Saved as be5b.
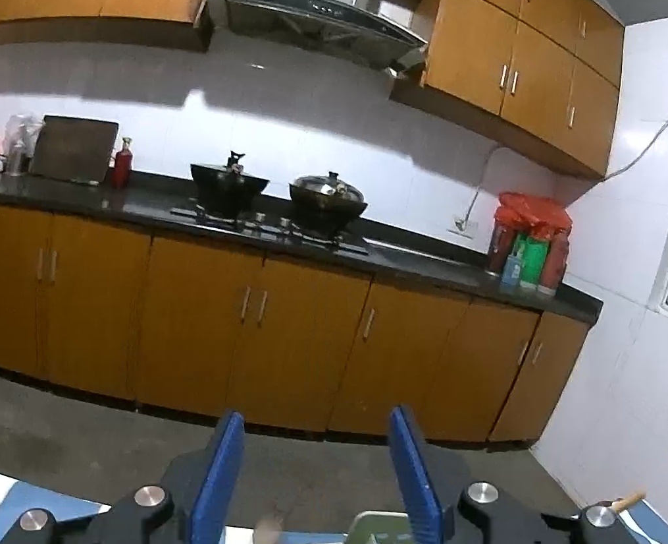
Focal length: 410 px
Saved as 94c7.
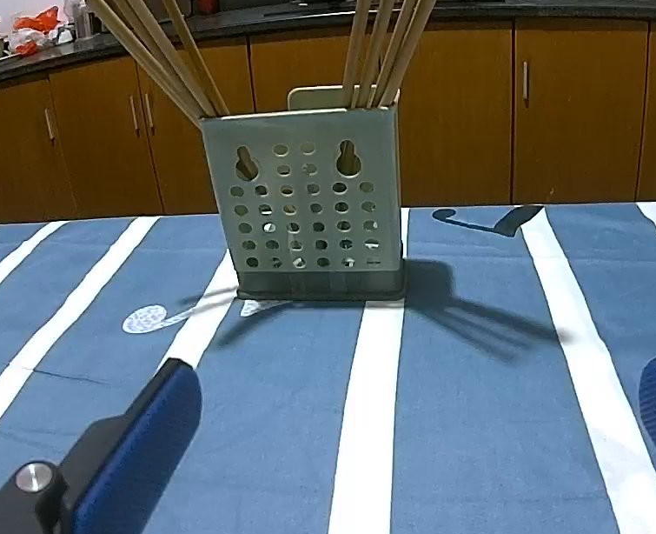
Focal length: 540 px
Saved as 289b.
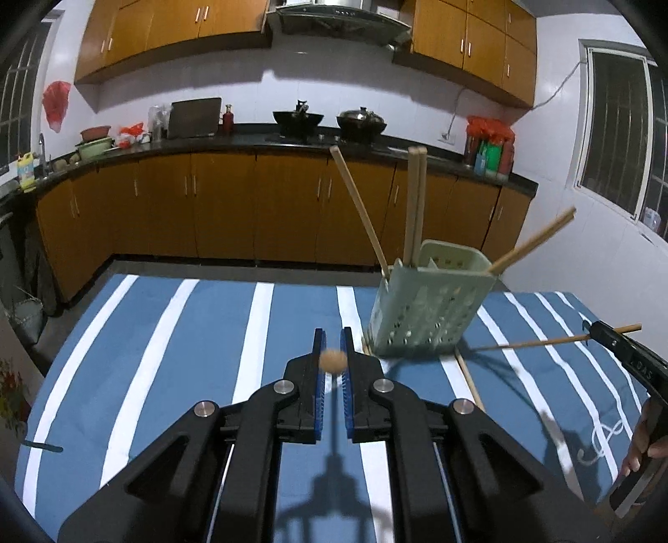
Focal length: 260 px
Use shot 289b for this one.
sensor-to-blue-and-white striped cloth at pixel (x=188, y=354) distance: 0.27 meters
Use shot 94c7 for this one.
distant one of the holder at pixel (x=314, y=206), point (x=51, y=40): Point (x=51, y=40)
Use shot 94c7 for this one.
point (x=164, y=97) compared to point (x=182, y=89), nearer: Point (x=182, y=89)
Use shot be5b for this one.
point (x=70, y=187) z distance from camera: 1.37 meters
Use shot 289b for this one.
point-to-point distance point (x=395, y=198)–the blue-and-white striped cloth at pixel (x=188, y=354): 1.37 meters
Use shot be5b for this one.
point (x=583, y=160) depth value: 1.70 meters
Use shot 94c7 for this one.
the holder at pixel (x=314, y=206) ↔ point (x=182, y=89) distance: 0.12 meters
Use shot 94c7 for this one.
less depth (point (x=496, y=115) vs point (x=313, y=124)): Point (x=313, y=124)
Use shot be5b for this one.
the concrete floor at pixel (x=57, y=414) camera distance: 1.18 meters
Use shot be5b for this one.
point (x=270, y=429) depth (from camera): 1.52 meters
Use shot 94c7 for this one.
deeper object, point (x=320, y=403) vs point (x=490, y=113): Point (x=490, y=113)
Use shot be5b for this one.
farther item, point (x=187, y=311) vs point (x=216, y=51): Point (x=216, y=51)
